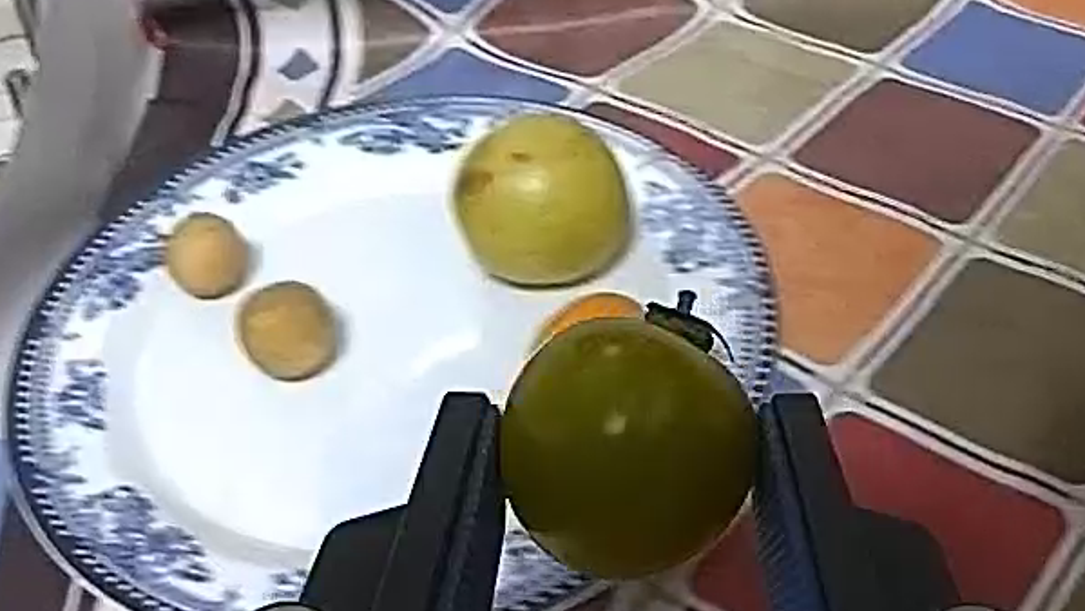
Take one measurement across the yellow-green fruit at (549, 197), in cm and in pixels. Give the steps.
Physical span: about 4.6 cm
Edges: (463, 232), (618, 170)
Span in the image = sqrt((618 - 463)^2 + (232 - 170)^2) = 167 px
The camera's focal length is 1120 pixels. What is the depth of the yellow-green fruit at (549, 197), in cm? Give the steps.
Distance = focal length * physical span / span in the image = 1120 * 4.6 / 167 = 30.9 cm
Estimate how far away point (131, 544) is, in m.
0.238
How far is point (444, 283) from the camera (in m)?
0.325
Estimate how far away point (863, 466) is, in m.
0.264
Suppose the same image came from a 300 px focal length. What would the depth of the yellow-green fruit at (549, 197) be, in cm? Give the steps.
Distance = focal length * physical span / span in the image = 300 * 4.6 / 167 = 8.3 cm
